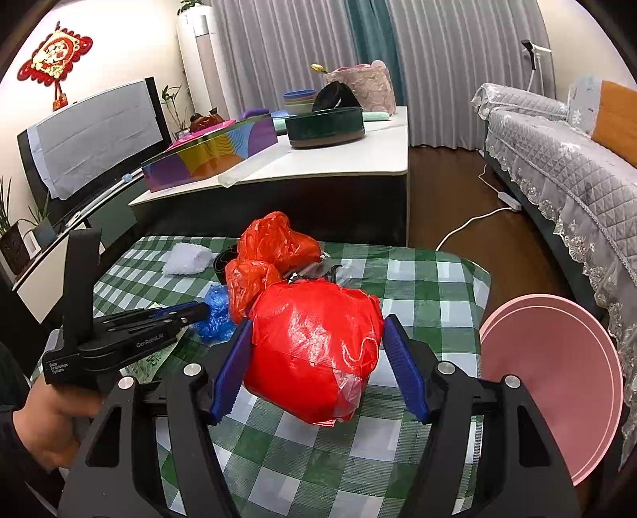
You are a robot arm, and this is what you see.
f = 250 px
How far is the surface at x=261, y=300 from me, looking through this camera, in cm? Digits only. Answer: 12.6
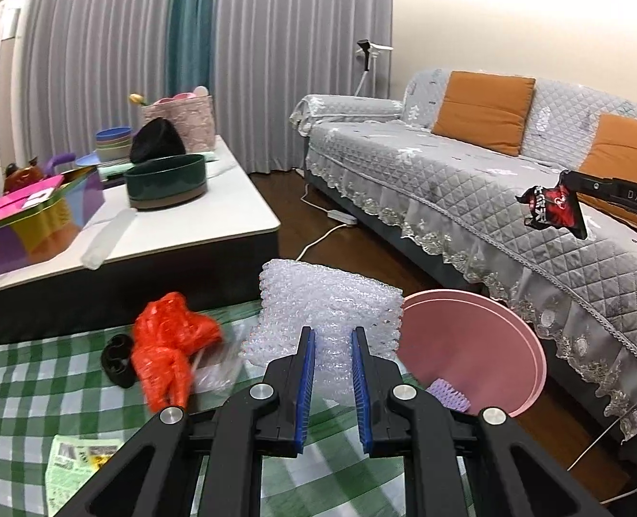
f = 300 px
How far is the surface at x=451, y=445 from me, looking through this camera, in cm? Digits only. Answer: 5.1
